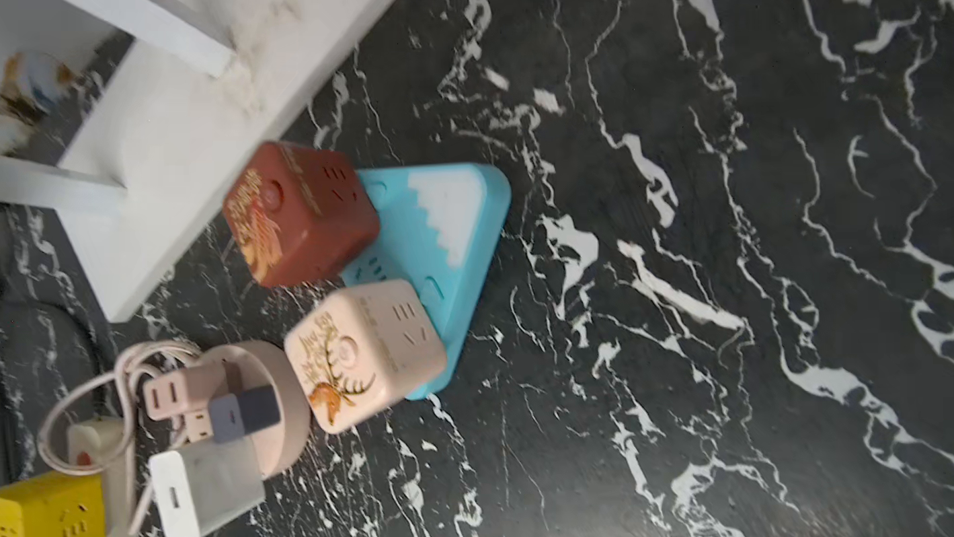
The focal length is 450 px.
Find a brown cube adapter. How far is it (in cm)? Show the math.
Location: (302, 217)
Opposite edges: (236, 239), (360, 181)
Size in pixels = √((360 − 236)² + (239 − 181)²) = 137 px
True size ≈ 7.6 cm
Distance = focal length × true size / size in pixels = 450 × 7.6 / 137 = 25.0 cm
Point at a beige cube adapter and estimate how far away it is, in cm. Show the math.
Location: (364, 348)
Opposite edges: (299, 381), (427, 316)
Size in pixels = √((427 − 299)² + (381 − 316)²) = 144 px
True size ≈ 7.5 cm
Distance = focal length × true size / size in pixels = 450 × 7.5 / 144 = 23.4 cm
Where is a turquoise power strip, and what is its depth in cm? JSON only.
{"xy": [440, 206], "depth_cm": 25.0}
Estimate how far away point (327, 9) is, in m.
0.31
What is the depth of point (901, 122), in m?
0.21
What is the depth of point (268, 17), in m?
0.33
